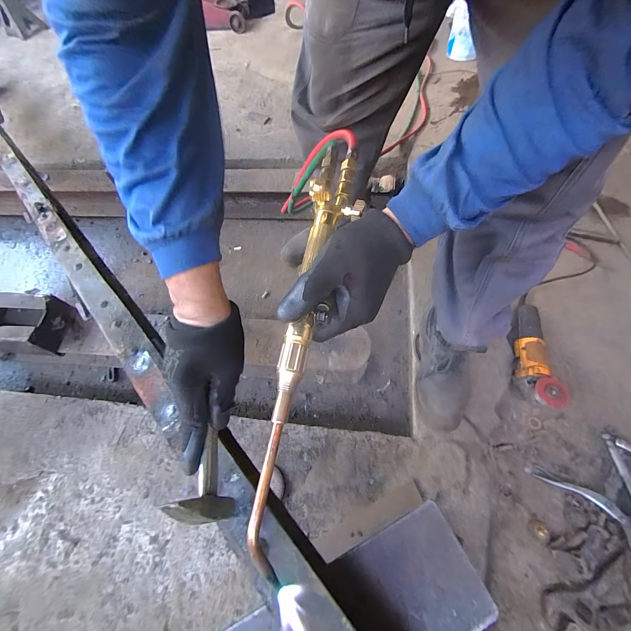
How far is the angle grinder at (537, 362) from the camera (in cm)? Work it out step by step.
Opposite edges: (519, 304), (557, 408)
Real size ≈ 25.9 cm
Size in pixels = √((557 − 519)² + (408 − 304)²) = 111 px
Focal length ≈ 290 px
Distance from the camera = focal length × real size ÷ size in pixels = 290 × 25.9 ÷ 111 = 67.7 cm
